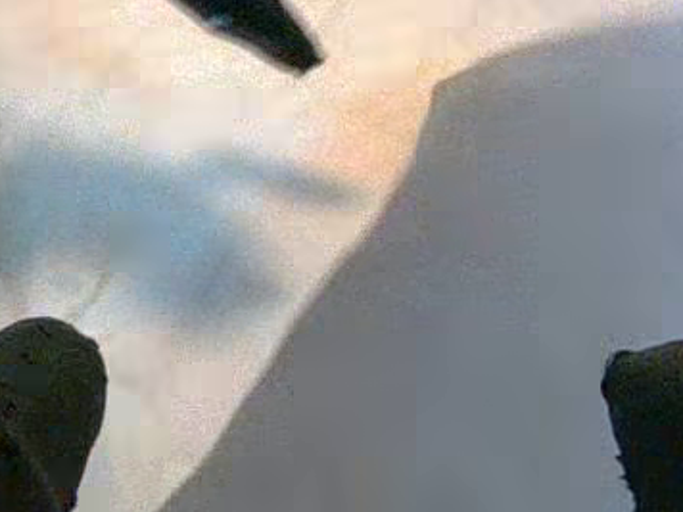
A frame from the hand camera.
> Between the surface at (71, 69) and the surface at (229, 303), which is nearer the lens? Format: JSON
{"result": "surface at (229, 303)"}
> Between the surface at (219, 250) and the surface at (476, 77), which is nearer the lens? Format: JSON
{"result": "surface at (219, 250)"}
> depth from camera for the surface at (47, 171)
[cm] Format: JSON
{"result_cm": 39.2}
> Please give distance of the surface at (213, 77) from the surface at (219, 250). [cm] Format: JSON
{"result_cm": 11.8}
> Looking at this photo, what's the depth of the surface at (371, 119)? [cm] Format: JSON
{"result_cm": 44.6}
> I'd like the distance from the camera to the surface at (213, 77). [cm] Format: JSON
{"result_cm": 44.1}
